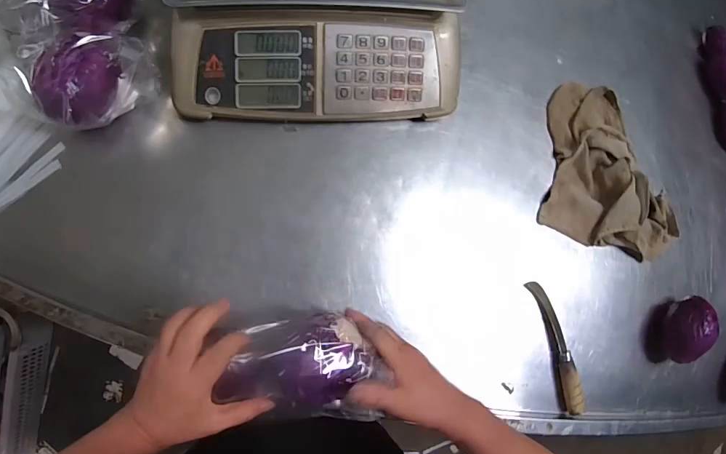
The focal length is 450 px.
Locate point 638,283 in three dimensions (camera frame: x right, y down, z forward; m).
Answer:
(0.429, 0.095, 0.589)

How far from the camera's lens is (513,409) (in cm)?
51.9

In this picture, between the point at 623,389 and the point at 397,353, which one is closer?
the point at 397,353

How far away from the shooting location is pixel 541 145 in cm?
58.0

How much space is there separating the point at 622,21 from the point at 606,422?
0.657 m

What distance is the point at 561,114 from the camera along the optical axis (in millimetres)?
581

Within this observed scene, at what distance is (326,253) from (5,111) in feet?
1.537

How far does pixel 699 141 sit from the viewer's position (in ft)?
2.216

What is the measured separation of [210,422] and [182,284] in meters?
0.183

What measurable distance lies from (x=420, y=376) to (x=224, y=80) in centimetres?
37.2

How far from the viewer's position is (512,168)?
56.5 centimetres

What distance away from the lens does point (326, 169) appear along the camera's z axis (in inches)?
20.25

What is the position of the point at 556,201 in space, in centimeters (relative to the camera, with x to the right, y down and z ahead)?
(26.6, -2.8, 56.8)

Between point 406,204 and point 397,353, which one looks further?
point 406,204

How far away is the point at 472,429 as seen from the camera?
0.368 metres

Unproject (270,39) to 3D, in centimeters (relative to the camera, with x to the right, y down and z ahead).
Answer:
(-9.8, -20.7, 45.7)

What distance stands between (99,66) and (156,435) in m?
0.370

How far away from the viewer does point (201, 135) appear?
1.627 feet

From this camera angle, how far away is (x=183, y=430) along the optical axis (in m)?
0.333

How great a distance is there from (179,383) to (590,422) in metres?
0.517
